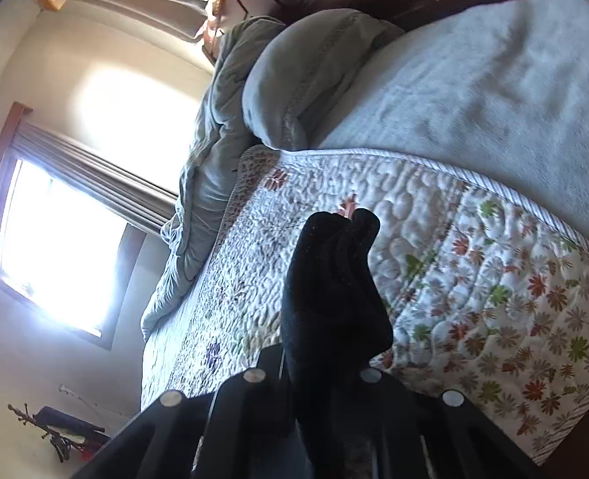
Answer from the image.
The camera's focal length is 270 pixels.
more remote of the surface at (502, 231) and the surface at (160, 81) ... The surface at (160, 81).
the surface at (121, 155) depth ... 170.9 centimeters.
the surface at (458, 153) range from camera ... 18.9 centimeters.
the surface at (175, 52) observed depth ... 163.2 centimeters.
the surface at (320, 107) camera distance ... 48.3 centimeters.
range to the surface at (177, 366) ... 78.7 centimeters.
